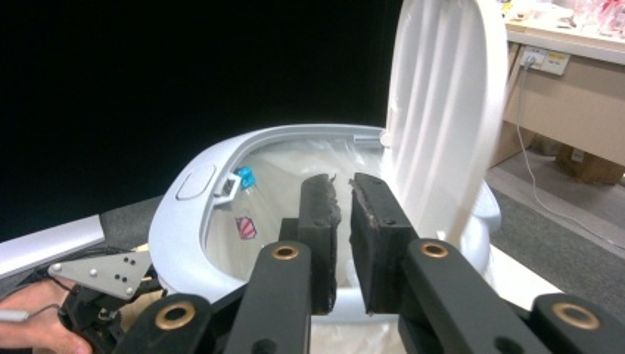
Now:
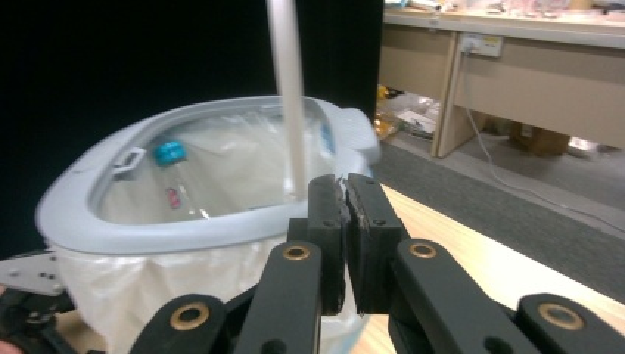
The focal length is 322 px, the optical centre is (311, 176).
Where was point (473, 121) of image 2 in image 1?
[522, 139]
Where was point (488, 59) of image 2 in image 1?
[549, 77]
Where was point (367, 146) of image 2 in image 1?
[490, 215]
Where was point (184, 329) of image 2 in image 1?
on the gripper
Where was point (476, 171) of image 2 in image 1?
[517, 192]
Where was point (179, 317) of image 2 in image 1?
on the gripper
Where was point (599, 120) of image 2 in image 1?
out of view
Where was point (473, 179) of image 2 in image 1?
[513, 199]
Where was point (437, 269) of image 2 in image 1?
on the gripper
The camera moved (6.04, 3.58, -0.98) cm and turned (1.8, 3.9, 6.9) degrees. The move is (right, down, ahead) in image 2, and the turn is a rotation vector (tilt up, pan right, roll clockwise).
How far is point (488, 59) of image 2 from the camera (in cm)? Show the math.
In image 1: (549, 77)
Lens distortion: small
With the camera's turn undone = (549, 77) rotated by (-1.8, -3.9, -6.9) degrees = (503, 67)
Parallax in x = 503 - 488 = 15 px
Pixels from centre = 503 - 311 = 192 px
Depth = (focal length * move right - pixels from centre * move ahead) / parallax = (322 * 6.04 - 192 * (-0.98)) / 15 = (1944.88 - (-188.16)) / 15 = 2133.04 / 15 = 142.2 cm
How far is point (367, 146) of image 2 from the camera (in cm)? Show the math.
In image 1: (490, 215)
Lens distortion: small
With the camera's turn undone = (490, 215) rotated by (-1.8, -3.9, -6.9) degrees = (467, 204)
Parallax in x = 467 - 367 = 100 px
Pixels from centre = 467 - 311 = 156 px
Depth = (focal length * move right - pixels from centre * move ahead) / parallax = (322 * 6.04 - 156 * (-0.98)) / 100 = (1944.88 - (-152.88)) / 100 = 2097.76 / 100 = 21.0 cm
